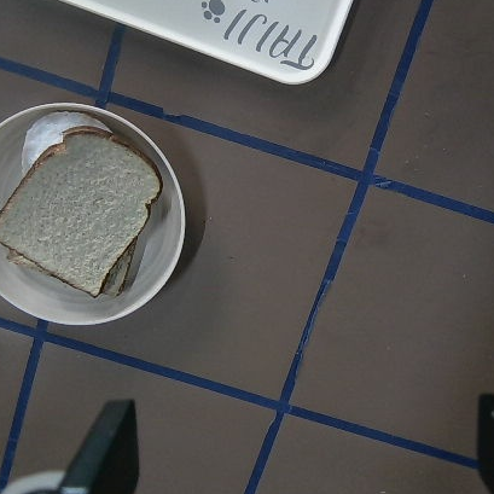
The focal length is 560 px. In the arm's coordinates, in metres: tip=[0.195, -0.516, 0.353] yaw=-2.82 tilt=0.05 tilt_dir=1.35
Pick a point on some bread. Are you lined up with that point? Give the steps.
Bread: at (75, 215)
Where the gripper would land: (286, 217)
Gap right in the picture ≈ -0.179 m
Gap up in the picture ≈ 0.010 m
Picture right, in the arm's axes = (cos(yaw), sin(yaw)) = (cos(-2.82), sin(-2.82)) = (-0.949, -0.316)
Picture up, in the arm's axes = (-sin(yaw), cos(yaw)) = (0.316, -0.949)
Move = gap right × picture right + gap up × picture up = -0.179 × (-0.949, -0.316) + 0.010 × (0.316, -0.949) = (0.173, 0.047) m
Goal = tip + move = (0.195, -0.516) + (0.173, 0.047) = (0.368, -0.469) m
Length of the move = √(0.173² + 0.047²) = 0.179 m
Lined up (within 0.02 m)? 0.179 ≥ 0.02, so no
